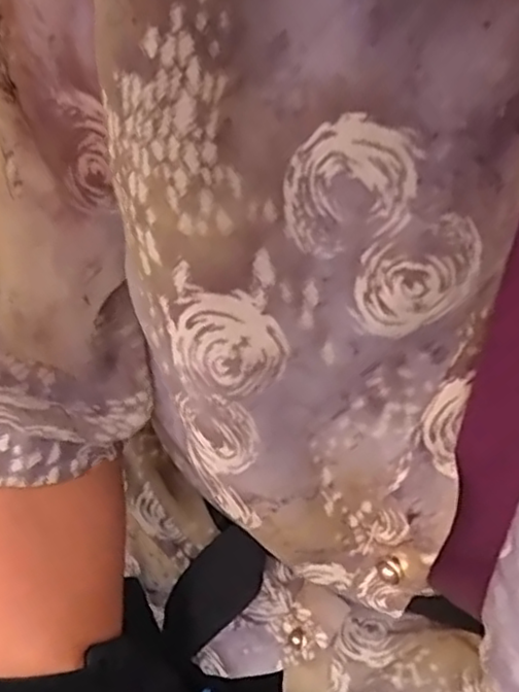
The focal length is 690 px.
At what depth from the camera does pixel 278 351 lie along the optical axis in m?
0.175

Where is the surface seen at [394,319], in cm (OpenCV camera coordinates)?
(3.1, -0.4, 17.5)

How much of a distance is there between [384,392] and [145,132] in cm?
9.4

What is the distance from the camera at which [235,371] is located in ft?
0.581

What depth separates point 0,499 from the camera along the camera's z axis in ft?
0.723

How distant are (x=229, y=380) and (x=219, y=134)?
5.5 cm

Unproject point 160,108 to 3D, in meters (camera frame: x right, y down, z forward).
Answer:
(-0.022, -0.047, 0.158)

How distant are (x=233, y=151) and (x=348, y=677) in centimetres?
22.4

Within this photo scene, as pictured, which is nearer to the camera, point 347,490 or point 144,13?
point 144,13

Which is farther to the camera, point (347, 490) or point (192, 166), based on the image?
point (347, 490)

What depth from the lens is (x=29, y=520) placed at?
223mm

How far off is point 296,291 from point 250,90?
4.3 centimetres

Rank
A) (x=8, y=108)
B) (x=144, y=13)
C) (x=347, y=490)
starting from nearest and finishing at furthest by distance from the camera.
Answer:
(x=144, y=13) < (x=8, y=108) < (x=347, y=490)

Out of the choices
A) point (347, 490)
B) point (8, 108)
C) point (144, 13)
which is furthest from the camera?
point (347, 490)

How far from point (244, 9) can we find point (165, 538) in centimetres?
21.9

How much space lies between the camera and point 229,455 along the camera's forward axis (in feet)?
0.636

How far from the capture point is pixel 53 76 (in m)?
0.197

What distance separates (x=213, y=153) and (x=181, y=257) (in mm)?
22

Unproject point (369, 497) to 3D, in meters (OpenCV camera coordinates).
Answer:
(0.033, 0.048, 0.214)

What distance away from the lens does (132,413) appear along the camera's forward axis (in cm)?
22.6

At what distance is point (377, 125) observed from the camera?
6.25 inches

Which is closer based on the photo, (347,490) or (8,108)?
(8,108)

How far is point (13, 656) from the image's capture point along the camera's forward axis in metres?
0.219
